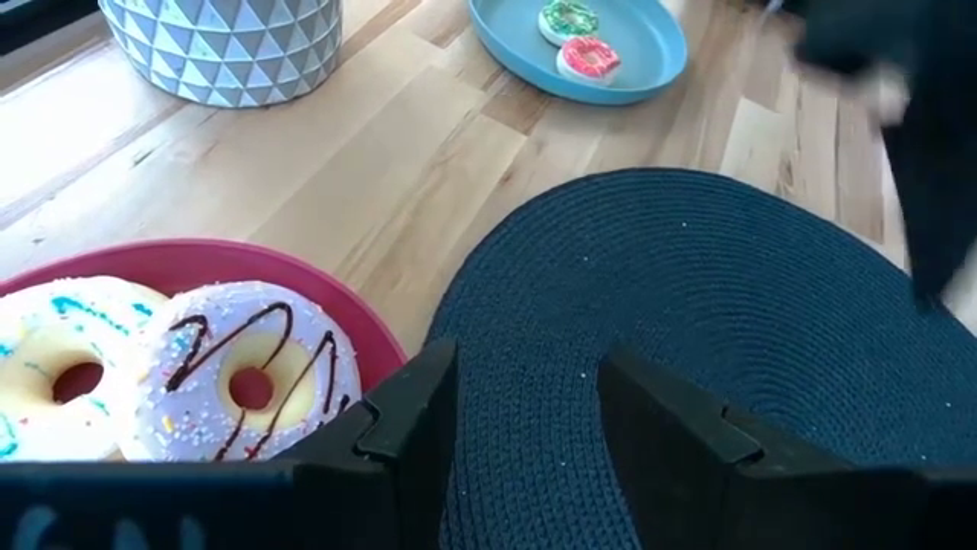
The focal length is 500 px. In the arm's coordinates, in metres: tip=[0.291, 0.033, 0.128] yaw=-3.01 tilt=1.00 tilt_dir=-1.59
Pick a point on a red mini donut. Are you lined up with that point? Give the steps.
Red mini donut: pixel (588, 60)
Spot straight below the gripper: (449, 497)
Offset right in the image ≈ 0.085 m
Offset up in the image ≈ 0.306 m
Image right, in the arm's axes = (cos(yaw), sin(yaw)) = (cos(-3.01), sin(-3.01)) = (-0.991, -0.131)
Image up, in the arm's axes = (-sin(yaw), cos(yaw)) = (0.131, -0.991)
Move = offset right * image right + offset up * image up = 0.085 * (-0.991, -0.131) + 0.306 * (0.131, -0.991) = (-0.044, -0.314) m
Target = tip + move = (0.291, 0.033) + (-0.044, -0.314) = (0.247, -0.281) m
Length of the move = sqrt((-0.044)^2 + (-0.314)^2) = 0.317 m
Lined up (within 0.02 m)? 0.317 >= 0.02, so no
